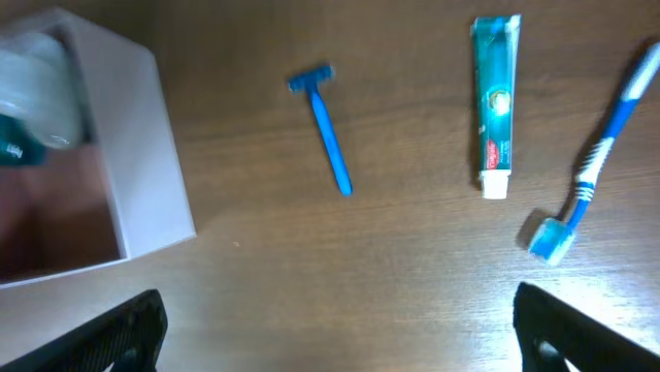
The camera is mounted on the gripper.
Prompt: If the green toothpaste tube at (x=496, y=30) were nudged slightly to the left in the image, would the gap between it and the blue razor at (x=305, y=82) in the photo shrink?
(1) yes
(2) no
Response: 1

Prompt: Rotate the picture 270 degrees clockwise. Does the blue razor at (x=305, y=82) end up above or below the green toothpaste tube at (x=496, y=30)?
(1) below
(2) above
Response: 1

